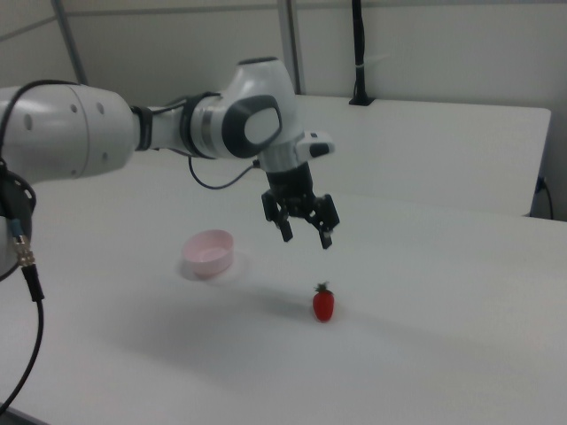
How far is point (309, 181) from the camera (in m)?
0.915
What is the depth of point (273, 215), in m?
1.005
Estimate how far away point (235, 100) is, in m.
0.773
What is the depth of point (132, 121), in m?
0.647
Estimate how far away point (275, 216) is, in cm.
100.3
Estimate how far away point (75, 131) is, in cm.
58.5
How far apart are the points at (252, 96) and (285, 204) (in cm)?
22.6
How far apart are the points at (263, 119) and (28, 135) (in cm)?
33.6
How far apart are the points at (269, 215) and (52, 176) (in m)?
0.463
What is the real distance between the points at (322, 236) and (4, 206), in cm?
54.4
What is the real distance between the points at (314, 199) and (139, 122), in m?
0.314
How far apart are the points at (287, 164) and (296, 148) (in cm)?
3.0
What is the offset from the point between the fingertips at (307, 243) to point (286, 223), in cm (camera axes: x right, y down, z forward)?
-3.9, -3.7, 1.5
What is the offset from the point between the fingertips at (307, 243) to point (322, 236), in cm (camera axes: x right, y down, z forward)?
2.2, -1.5, -5.1
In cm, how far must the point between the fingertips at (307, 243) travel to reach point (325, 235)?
6.1
